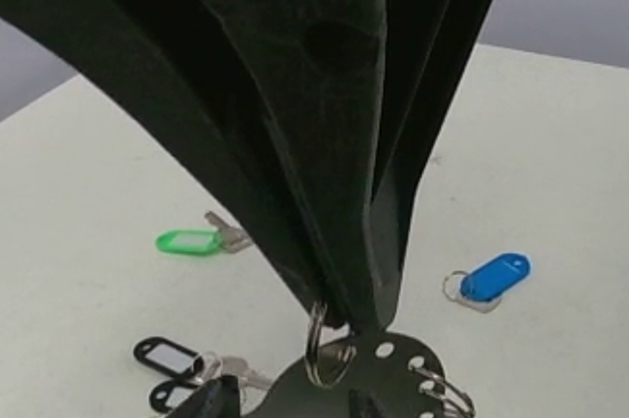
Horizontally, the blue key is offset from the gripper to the right.
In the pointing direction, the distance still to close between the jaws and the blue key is two hundred twenty-eight millimetres.
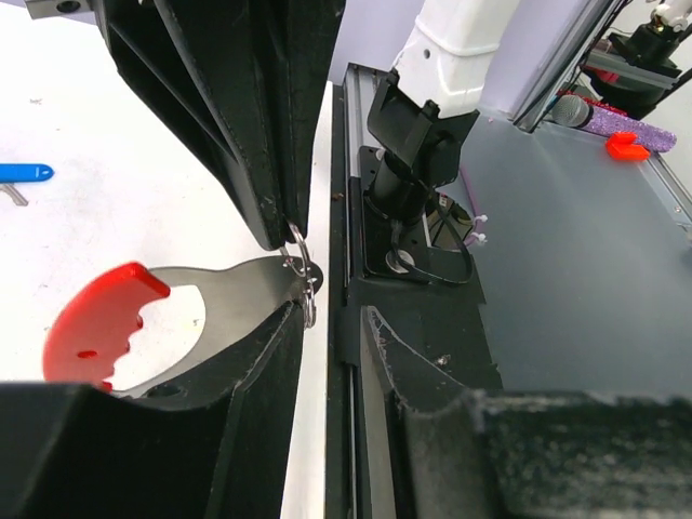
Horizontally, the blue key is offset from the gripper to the left.
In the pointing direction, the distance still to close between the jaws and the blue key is two hundred seventeen millimetres.
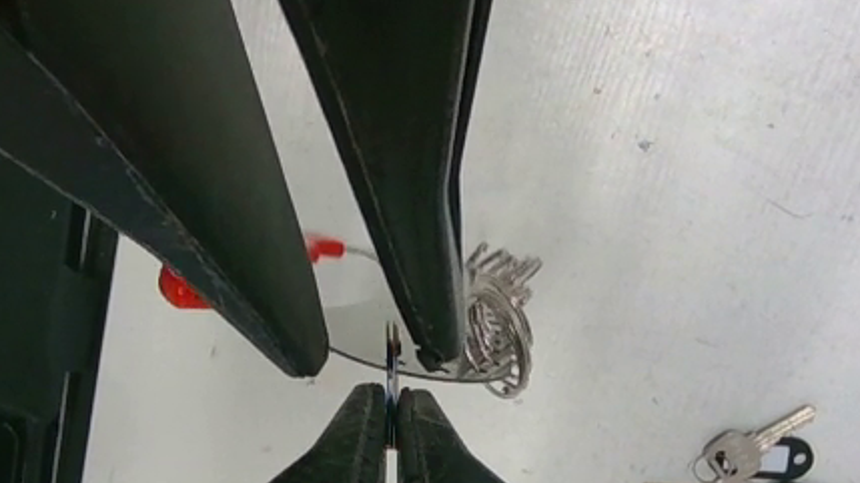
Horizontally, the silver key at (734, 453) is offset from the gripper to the right.
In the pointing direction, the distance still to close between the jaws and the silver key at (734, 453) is one hundred seven millimetres.
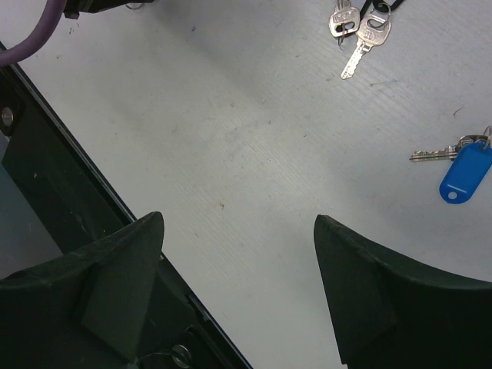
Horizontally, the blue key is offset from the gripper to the right.
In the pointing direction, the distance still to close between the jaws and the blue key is seventy millimetres.
